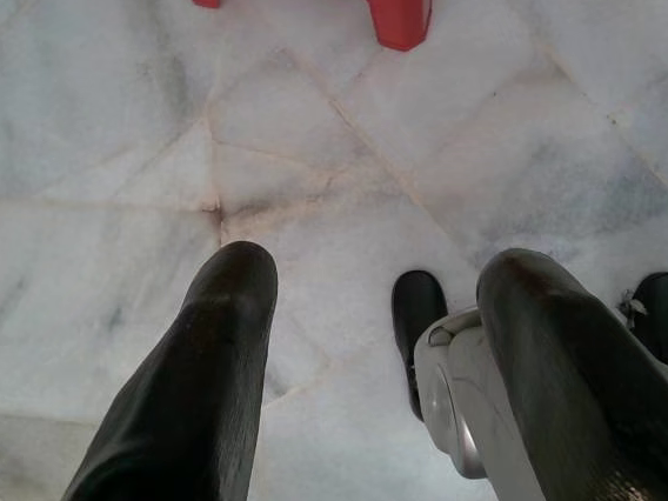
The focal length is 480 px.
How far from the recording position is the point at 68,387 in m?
0.710

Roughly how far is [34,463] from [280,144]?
593 mm

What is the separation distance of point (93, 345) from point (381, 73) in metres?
0.561

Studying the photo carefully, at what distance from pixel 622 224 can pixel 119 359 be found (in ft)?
2.332

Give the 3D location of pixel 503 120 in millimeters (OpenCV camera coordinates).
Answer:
(222, -170, 622)

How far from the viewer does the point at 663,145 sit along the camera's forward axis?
0.597m

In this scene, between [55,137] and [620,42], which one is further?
[55,137]

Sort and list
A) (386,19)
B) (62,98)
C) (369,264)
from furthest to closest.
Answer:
(62,98) → (369,264) → (386,19)

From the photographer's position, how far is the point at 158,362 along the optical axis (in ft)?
0.213

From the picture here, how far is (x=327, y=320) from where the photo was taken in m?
0.650

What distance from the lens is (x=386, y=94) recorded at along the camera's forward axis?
642 millimetres

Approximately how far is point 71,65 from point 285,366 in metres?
0.539

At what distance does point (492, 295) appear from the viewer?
0.322 ft

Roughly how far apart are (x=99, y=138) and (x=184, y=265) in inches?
8.91

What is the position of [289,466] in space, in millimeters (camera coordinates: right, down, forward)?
(-60, 296, 658)

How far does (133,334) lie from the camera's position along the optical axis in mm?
694

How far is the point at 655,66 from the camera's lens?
0.600 meters

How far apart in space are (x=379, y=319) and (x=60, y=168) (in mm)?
514

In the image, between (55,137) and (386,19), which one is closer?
(386,19)

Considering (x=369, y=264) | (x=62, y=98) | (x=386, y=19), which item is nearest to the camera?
(x=386, y=19)

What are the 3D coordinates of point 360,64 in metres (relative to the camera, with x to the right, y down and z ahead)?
(0.036, -0.251, 0.647)

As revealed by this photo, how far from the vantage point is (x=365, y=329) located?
643mm

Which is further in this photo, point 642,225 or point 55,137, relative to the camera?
point 55,137
